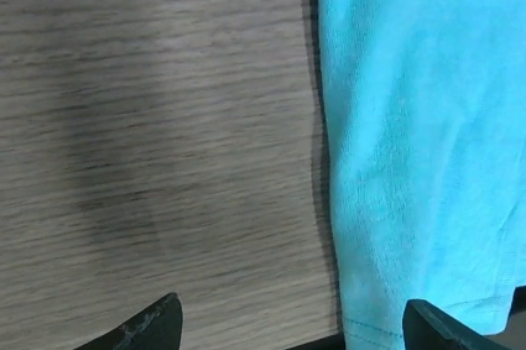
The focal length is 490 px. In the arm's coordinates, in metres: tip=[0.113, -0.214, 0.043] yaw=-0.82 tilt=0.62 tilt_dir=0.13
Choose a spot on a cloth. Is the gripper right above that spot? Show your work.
Cloth: pixel (510, 88)
Going straight down, the gripper lands at: (264, 270)
Gap right in the picture ≈ 0.096 m
Gap up in the picture ≈ 0.061 m
Picture right, in the arm's axes = (cos(yaw), sin(yaw)) = (cos(-0.82), sin(-0.82)) = (0.682, -0.731)
Picture up, in the arm's axes = (-sin(yaw), cos(yaw)) = (0.731, 0.682)
Move = gap right × picture right + gap up × picture up = 0.096 × (0.682, -0.731) + 0.061 × (0.731, 0.682) = (0.110, -0.029) m
Target = tip + move = (0.113, -0.214) + (0.110, -0.029) = (0.223, -0.243) m
Length of the move = √(0.110² + (-0.029)²) = 0.114 m
Lined up (within 0.02 m)? 0.114 ≥ 0.02, so no
